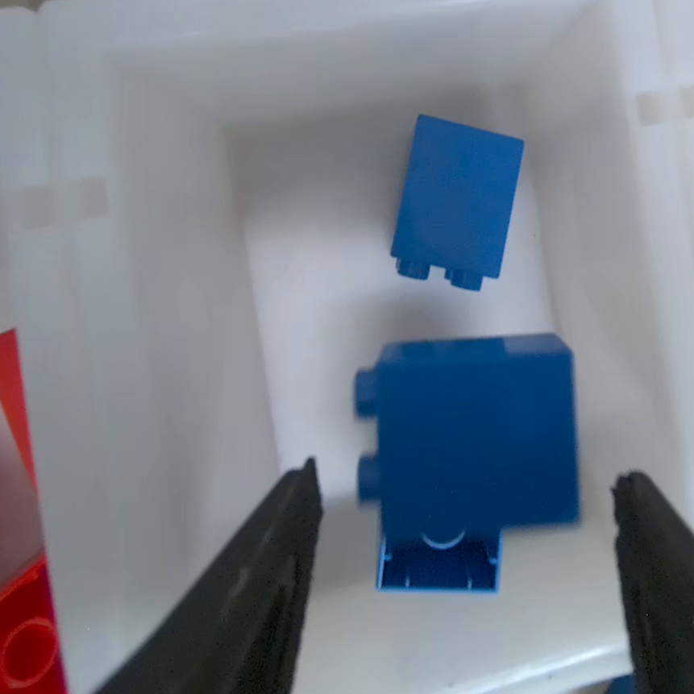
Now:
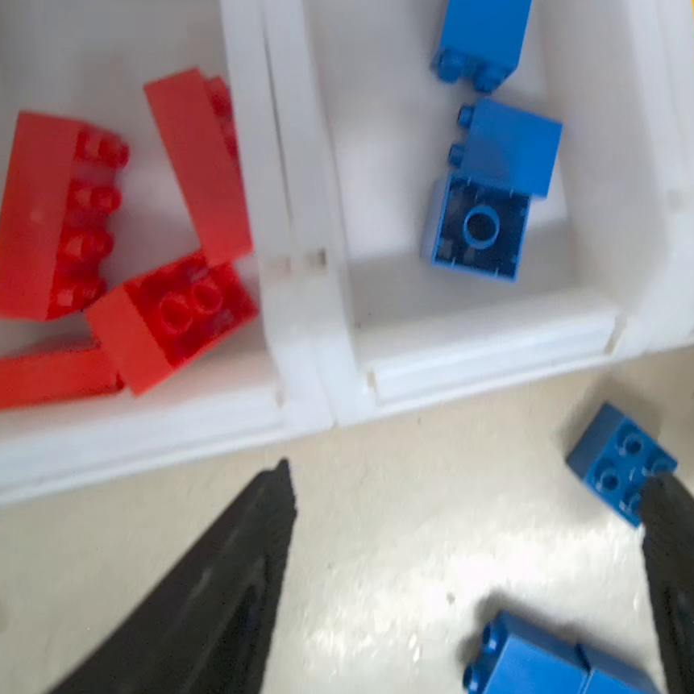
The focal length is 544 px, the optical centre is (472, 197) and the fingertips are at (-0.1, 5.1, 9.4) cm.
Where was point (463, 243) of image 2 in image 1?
[419, 552]
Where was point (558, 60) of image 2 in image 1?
[559, 244]
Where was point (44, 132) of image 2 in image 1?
out of view
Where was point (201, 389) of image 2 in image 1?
out of view
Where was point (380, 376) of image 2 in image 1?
out of view
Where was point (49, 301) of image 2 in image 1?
out of view
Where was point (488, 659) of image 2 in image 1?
out of view
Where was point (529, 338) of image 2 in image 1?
[525, 673]
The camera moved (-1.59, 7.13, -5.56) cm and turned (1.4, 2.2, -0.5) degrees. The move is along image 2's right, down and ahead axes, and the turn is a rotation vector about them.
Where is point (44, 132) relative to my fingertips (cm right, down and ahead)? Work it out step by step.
Same point in image 1: out of view, so can't triangulate
Depth by eye ≈ 17.8 cm
Right of the camera = (x − centre x) × depth / focal length = (44 − 472) × 17.8 / 544 = -14.0 cm
Down from the camera = (y − centre y) × depth / focal length = (132 − 197) × 17.8 / 544 = -2.1 cm
Offset = (right, down, depth) − fingertips = (-14.0, -2.1, 17.8) − (-0.1, 5.1, 9.4) = (-13.9, -7.2, 8.4) cm
Between the fingers? no
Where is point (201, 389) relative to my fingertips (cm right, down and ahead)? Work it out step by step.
Same point in image 1: out of view, so can't triangulate
Depth by eye ≈ 17.5 cm
Right of the camera ≈ -8.7 cm
Down from the camera ≈ 5.8 cm
Offset = (right, down, depth) − fingertips = (-8.7, 5.8, 17.5) − (-0.1, 5.1, 9.4) = (-8.6, 0.7, 8.1) cm
Between the fingers? no
